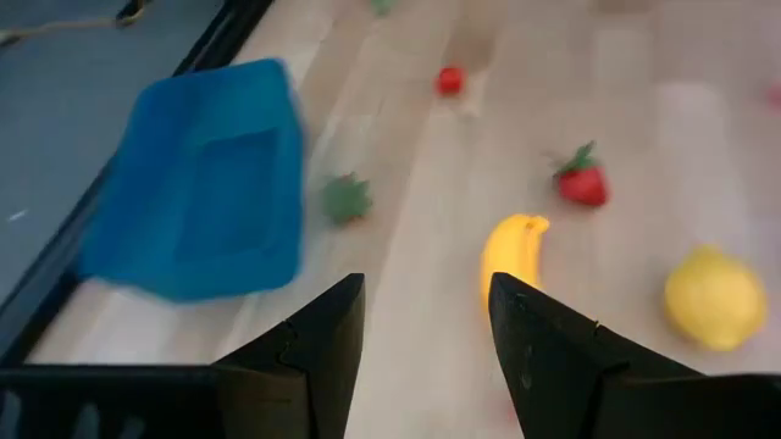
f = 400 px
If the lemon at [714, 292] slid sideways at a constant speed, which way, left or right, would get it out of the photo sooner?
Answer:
right
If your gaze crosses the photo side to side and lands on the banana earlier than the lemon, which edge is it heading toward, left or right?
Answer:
right
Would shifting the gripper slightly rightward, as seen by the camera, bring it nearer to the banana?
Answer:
yes
